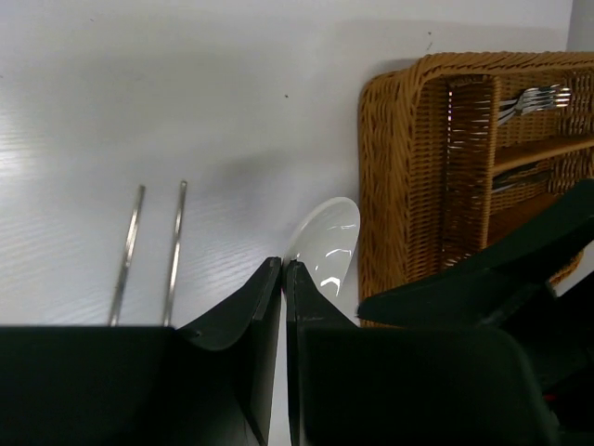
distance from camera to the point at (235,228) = 274 mm
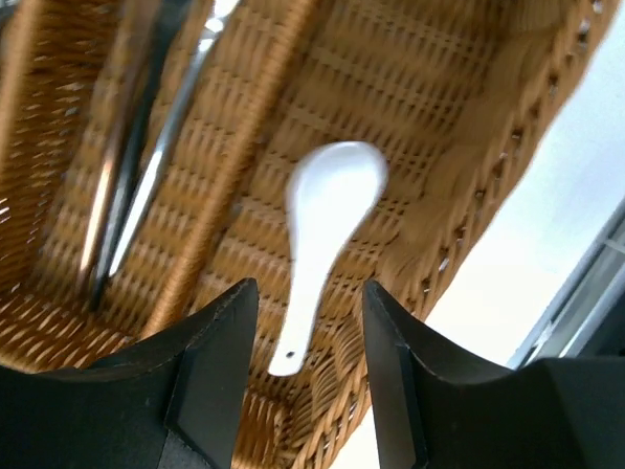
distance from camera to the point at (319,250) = 212 mm
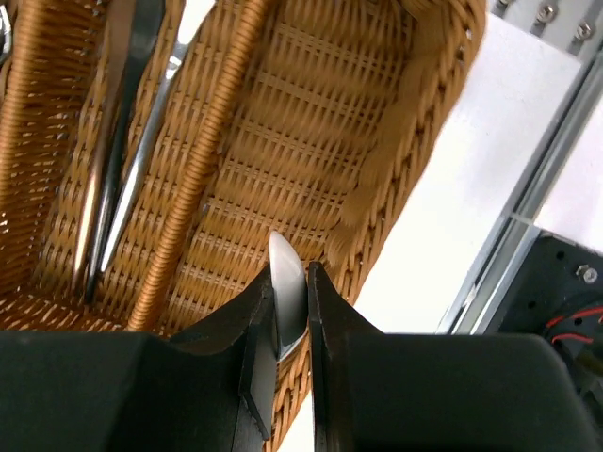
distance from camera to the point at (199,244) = 245 mm
